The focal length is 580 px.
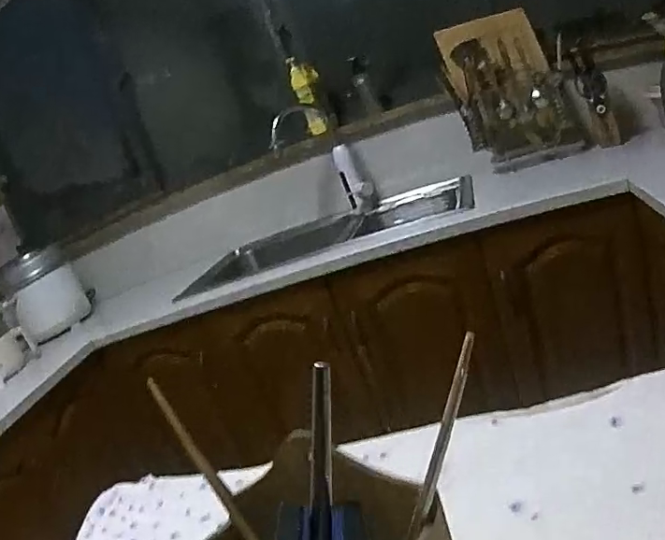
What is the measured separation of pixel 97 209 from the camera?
7.165ft

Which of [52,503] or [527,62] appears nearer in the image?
[52,503]

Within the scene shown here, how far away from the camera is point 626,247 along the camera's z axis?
1165 mm

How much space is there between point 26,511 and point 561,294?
4.374ft

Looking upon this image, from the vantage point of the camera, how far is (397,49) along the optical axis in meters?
1.781

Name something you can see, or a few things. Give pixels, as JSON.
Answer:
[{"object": "thin metal chopstick", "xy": [323, 438]}]

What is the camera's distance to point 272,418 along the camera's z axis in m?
1.480

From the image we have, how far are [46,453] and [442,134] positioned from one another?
1421 mm

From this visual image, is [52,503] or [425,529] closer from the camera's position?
[425,529]

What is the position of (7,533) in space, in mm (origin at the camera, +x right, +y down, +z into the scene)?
(-738, 566, 1049)

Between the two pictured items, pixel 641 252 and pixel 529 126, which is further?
pixel 529 126

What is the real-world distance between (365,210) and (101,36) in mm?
1254

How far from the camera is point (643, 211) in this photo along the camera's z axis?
1079 mm

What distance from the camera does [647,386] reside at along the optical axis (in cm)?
49.6

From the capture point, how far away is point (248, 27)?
186.8 centimetres

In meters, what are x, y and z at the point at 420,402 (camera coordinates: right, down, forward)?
(0.218, 0.321, 1.384)

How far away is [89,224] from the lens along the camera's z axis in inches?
87.03

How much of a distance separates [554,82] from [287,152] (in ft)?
2.753
